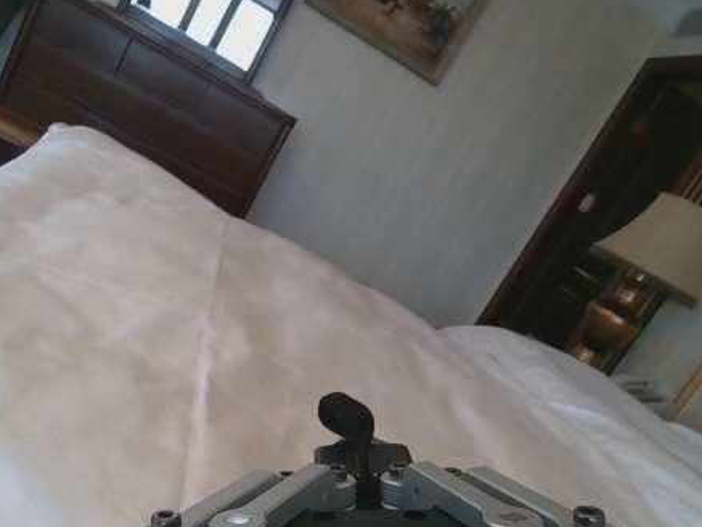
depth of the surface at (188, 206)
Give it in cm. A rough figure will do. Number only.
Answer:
112
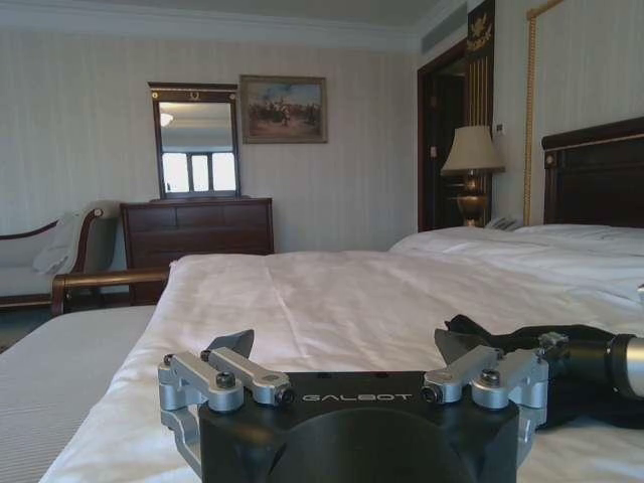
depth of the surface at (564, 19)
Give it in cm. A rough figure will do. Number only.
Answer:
227
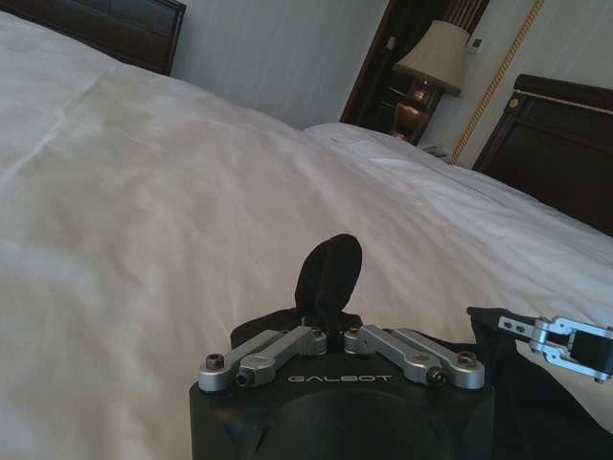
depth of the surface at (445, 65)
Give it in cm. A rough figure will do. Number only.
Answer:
210
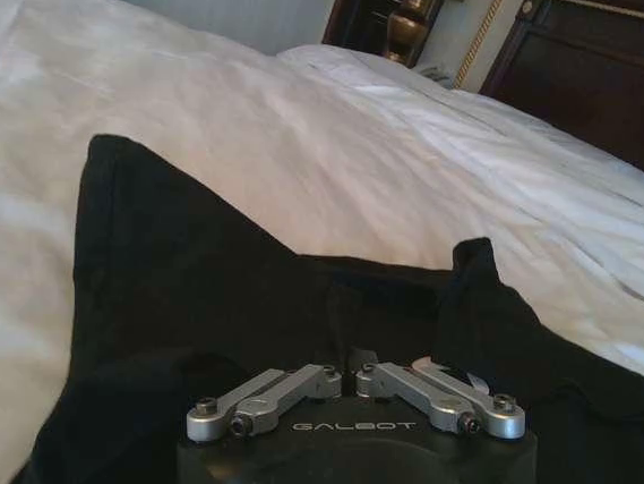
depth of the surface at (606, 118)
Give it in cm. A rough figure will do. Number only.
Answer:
166
